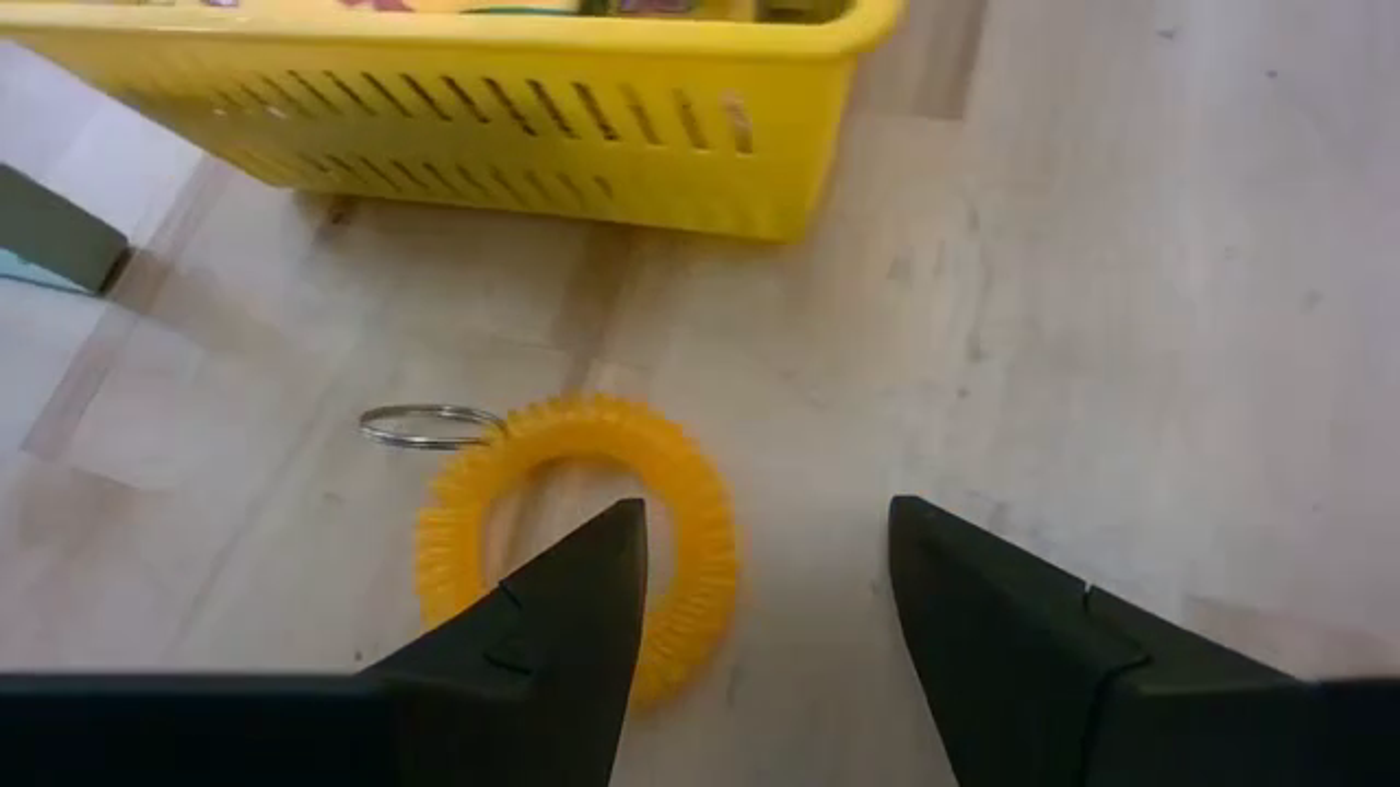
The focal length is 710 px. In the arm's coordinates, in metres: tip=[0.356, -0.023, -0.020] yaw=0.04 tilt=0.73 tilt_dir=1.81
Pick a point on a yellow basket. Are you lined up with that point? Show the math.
Yellow basket: pixel (504, 99)
Spot straight below the gripper: (772, 524)
Offset right in the picture ≈ -0.032 m
Offset up in the picture ≈ 0.052 m
Picture right, in the arm's axes = (cos(yaw), sin(yaw)) = (cos(0.04), sin(0.04)) = (0.999, 0.040)
Picture up, in the arm's axes = (-sin(yaw), cos(yaw)) = (-0.040, 0.999)
Move = offset right × picture right + offset up × picture up = -0.032 × (0.999, 0.040) + 0.052 × (-0.040, 0.999) = (-0.034, 0.051) m
Goal = tip + move = (0.356, -0.023) + (-0.034, 0.051) = (0.322, 0.028) m
Distance to move = √((-0.034)² + 0.051²) = 0.061 m
Lined up (within 0.02 m)? 0.061 ≥ 0.02, so no
